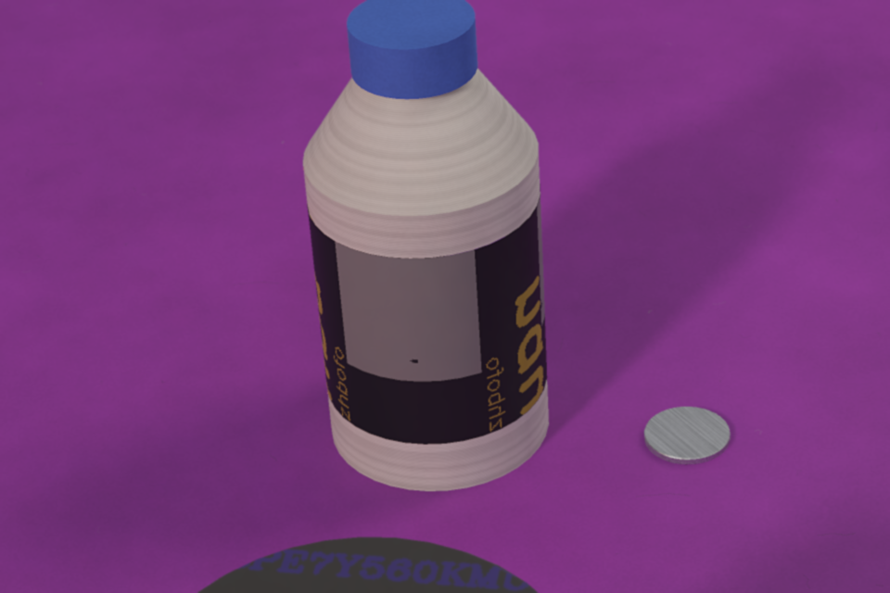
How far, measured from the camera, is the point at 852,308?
619 millimetres

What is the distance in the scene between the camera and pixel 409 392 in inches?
21.51

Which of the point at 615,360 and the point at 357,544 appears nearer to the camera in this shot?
the point at 357,544

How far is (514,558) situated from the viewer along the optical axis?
1.774ft

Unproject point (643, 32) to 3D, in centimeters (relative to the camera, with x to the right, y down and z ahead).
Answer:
(6.8, -9.0, 75.9)

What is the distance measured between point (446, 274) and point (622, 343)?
0.099 meters

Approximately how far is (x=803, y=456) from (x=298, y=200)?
0.628 feet

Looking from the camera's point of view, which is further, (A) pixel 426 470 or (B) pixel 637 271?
(B) pixel 637 271

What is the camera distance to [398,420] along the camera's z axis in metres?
0.552

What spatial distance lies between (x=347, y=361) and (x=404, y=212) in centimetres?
5.2

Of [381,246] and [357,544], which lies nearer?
[357,544]

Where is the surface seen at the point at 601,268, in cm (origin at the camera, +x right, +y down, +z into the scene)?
(4.5, -0.8, 64.2)

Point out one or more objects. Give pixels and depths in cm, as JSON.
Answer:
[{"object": "bottle", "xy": [427, 256], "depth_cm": 52.3}]

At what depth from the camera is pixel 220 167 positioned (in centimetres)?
70.1

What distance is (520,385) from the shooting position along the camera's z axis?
1.827ft

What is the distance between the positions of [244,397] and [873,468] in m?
0.167

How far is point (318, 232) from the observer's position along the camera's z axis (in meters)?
0.538

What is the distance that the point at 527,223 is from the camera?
53.5 cm
